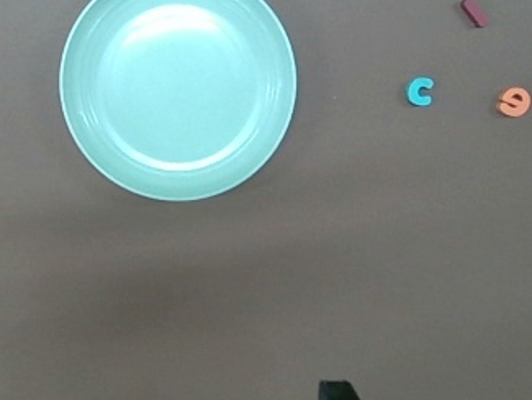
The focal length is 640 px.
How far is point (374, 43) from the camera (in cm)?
55.0
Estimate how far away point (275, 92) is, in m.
0.540
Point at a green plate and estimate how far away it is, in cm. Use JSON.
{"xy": [179, 79], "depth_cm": 54.9}
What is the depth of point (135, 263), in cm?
58.2
